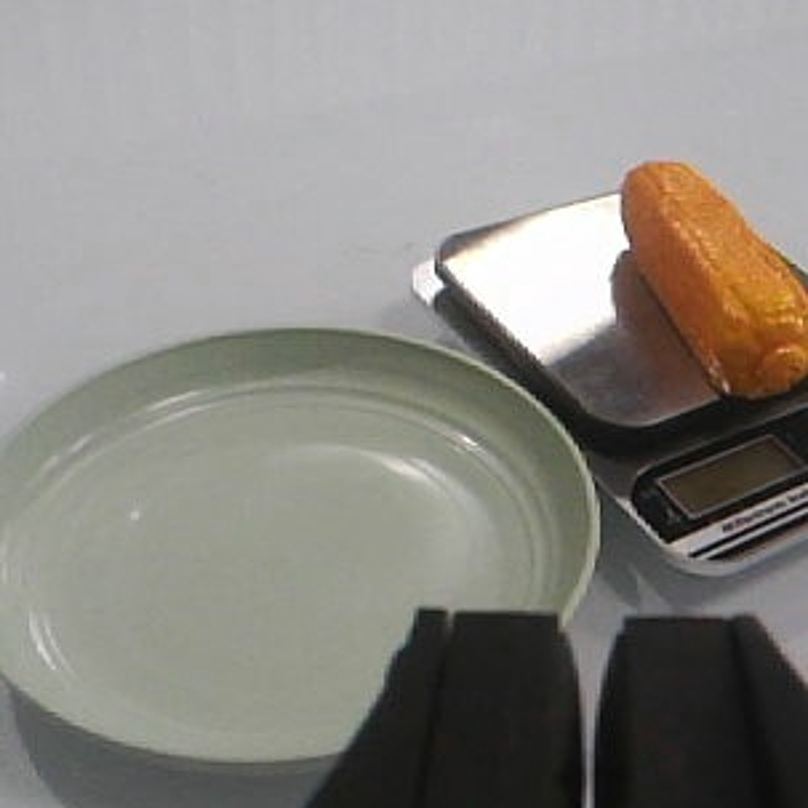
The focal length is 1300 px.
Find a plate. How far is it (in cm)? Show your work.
Location: (201, 550)
Edges: (11, 684), (517, 387)
Size in the image = √((517 - 11)² + (684 - 387)²) = 587 px
Real size ≈ 19.3 cm
Depth = focal length · real size / size in the image = 1300 · 19.3 / 587 = 42.7 cm
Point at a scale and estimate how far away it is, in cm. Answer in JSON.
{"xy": [729, 481], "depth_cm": 45.8}
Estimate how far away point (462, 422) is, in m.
0.484
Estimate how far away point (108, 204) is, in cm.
61.0
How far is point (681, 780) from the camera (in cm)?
9.1
